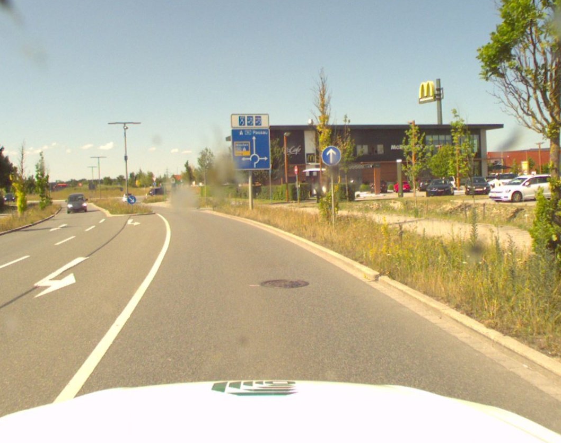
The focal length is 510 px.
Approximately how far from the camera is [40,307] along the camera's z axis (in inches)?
269

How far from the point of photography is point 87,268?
407 inches

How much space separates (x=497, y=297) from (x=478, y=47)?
2.98 m

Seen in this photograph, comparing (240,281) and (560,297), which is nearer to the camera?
(560,297)

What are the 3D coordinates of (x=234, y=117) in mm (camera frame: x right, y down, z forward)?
(-3026, -6520, 31998)

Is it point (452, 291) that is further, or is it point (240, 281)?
point (240, 281)

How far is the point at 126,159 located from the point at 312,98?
2609 centimetres

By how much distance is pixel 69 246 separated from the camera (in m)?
15.3

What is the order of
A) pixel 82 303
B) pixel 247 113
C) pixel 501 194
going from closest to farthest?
pixel 82 303, pixel 501 194, pixel 247 113

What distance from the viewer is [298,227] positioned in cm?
1710

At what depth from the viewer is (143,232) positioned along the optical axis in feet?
63.1

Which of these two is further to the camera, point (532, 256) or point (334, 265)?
point (334, 265)

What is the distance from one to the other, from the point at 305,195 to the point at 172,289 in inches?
1511

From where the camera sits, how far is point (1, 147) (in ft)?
215

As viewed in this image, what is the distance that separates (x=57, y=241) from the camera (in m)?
17.2

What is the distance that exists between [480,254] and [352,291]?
92.3 inches

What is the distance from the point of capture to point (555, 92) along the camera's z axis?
6336mm

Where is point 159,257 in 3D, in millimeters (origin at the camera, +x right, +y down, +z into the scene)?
(-2820, 814, 11752)

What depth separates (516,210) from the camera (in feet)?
87.6

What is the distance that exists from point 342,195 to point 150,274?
29.2m

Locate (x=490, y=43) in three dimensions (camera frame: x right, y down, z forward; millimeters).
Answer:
(2451, -2083, 6129)

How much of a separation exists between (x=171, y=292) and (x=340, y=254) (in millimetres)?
4370

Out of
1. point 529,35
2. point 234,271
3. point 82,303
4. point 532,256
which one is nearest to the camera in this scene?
point 532,256
